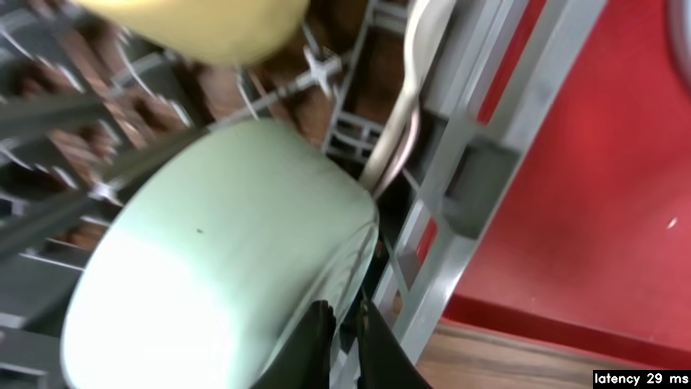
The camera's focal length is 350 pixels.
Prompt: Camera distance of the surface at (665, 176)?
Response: Roughly 0.206 metres

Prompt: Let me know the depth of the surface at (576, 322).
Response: Roughly 0.245 metres

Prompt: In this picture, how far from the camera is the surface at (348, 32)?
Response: Roughly 0.167 metres

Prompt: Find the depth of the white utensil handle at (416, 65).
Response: Roughly 0.132 metres

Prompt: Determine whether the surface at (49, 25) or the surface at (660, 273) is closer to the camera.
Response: The surface at (49, 25)

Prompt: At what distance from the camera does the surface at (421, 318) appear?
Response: Roughly 0.116 metres

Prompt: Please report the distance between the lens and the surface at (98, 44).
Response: Roughly 0.168 metres

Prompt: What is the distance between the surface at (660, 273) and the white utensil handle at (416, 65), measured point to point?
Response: Roughly 0.231 metres

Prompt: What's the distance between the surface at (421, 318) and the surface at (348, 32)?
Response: Roughly 0.131 metres

